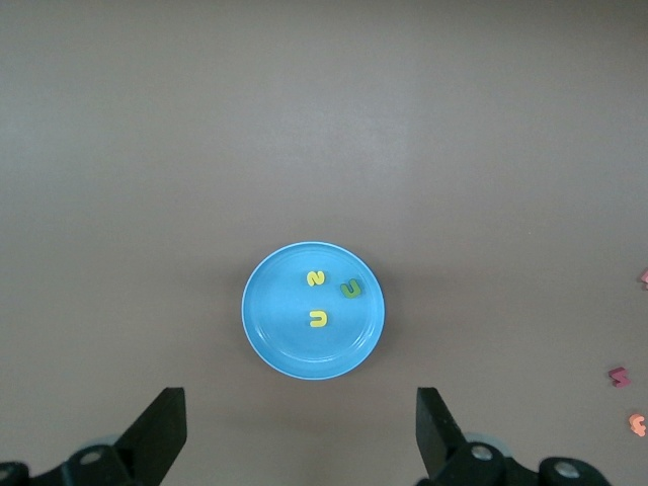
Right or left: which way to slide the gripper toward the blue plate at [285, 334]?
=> Left, as far as I can tell.
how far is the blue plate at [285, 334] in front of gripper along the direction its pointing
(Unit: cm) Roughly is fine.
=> Looks like 40 centimeters.
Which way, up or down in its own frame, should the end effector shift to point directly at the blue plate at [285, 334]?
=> You'd move down.
